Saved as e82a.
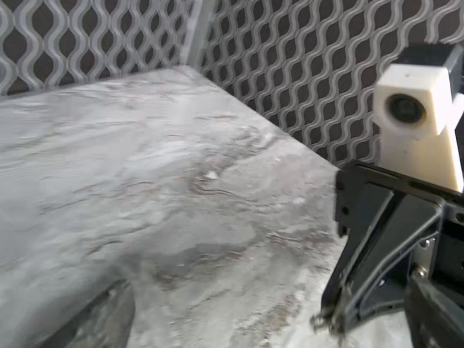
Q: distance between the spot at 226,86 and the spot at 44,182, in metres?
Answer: 0.557
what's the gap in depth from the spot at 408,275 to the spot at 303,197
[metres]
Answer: 0.397
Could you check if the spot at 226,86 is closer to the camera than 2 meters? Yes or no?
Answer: Yes
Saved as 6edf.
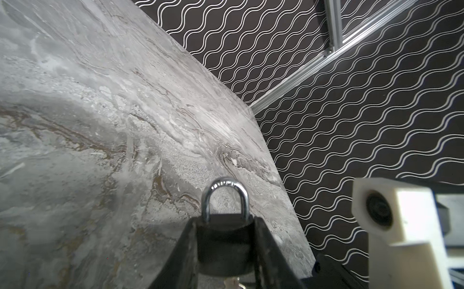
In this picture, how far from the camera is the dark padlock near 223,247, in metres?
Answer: 0.081
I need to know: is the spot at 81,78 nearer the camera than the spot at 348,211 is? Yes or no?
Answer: Yes
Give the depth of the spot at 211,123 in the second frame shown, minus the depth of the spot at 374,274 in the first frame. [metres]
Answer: 0.220
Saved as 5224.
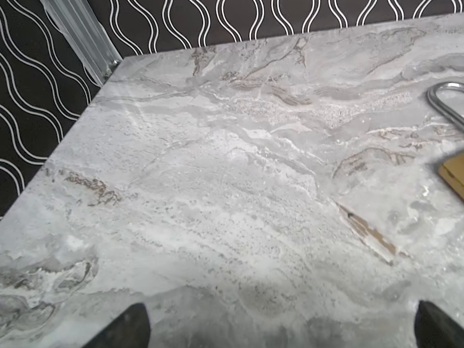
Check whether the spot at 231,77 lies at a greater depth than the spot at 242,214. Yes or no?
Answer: Yes
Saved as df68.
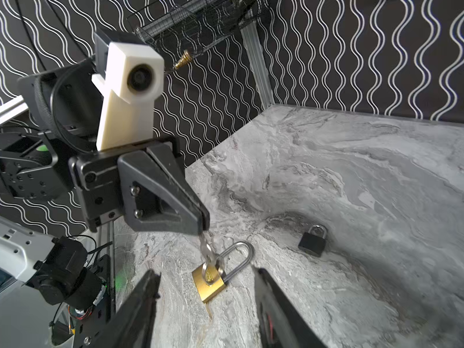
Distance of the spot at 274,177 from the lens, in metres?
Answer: 0.486
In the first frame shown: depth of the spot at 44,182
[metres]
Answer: 0.403
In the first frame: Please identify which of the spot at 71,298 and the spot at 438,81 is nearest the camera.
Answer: spot at 438,81
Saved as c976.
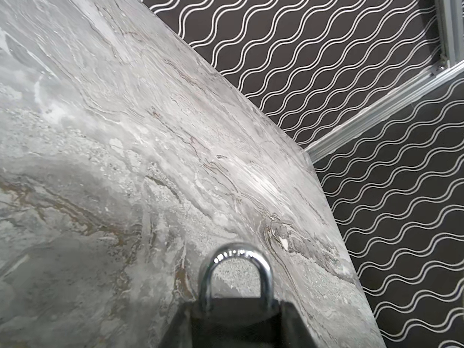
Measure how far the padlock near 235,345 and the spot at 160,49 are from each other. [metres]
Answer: 0.353
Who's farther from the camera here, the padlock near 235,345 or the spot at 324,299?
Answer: spot at 324,299
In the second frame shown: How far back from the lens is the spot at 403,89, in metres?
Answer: 0.484
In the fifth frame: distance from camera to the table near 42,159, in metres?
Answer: 0.163
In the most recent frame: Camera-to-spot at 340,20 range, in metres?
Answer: 0.491
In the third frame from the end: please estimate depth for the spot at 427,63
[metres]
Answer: 0.254
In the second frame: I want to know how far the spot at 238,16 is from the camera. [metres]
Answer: 0.466
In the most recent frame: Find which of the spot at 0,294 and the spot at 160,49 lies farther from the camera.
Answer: spot at 160,49
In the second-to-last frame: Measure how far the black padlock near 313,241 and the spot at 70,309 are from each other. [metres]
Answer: 0.495
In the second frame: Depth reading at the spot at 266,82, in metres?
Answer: 0.697
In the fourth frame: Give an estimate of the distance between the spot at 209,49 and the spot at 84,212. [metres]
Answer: 0.664
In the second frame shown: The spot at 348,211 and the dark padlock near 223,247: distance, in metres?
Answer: 0.561
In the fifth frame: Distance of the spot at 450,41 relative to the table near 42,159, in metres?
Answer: 0.736
